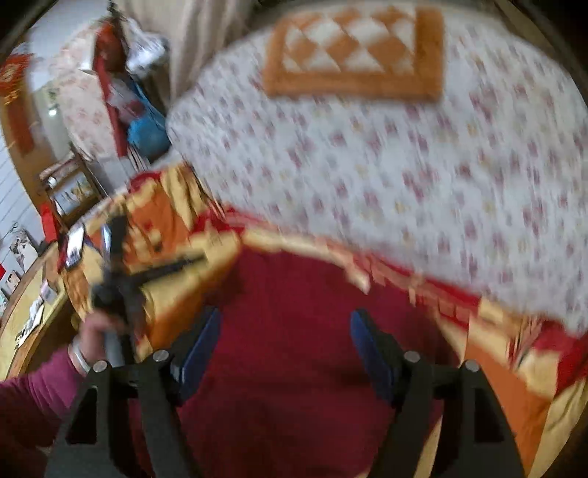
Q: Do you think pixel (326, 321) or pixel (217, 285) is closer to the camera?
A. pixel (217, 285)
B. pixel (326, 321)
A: B. pixel (326, 321)
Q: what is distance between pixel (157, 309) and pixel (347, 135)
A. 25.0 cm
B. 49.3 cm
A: B. 49.3 cm
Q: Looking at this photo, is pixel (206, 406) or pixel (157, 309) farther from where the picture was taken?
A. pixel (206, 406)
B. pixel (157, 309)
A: B. pixel (157, 309)
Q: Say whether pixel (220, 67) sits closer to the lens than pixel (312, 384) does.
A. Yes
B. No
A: B. No
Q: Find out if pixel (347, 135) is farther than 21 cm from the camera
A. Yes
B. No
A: A. Yes
